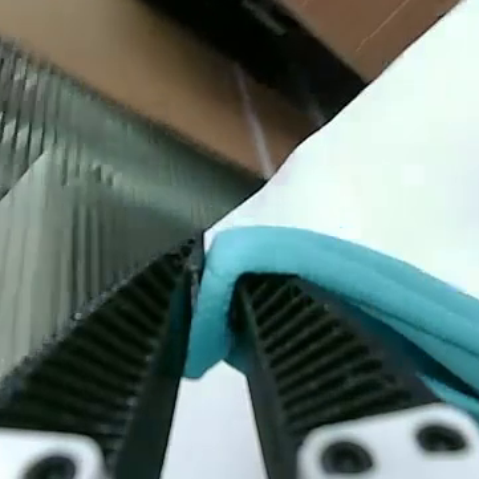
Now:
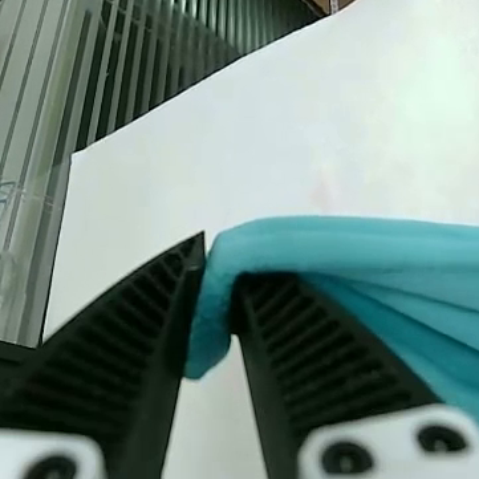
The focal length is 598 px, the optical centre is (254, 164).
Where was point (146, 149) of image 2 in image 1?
hidden
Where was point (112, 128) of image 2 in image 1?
hidden
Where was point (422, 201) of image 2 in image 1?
hidden
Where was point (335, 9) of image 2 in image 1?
[270, 172]
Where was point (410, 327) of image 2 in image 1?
hidden
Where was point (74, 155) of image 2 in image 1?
hidden
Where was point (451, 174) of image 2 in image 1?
hidden
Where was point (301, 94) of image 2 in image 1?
hidden
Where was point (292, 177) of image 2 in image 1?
hidden
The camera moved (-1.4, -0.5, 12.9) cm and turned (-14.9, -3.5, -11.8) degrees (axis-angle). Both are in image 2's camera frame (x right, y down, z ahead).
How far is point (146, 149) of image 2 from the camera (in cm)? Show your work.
Same point in image 1: hidden, so can't triangulate
Estimated depth ≈ 54.0 cm
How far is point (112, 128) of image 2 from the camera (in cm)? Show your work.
Same point in image 1: hidden, so can't triangulate
Estimated depth ≈ 76.4 cm
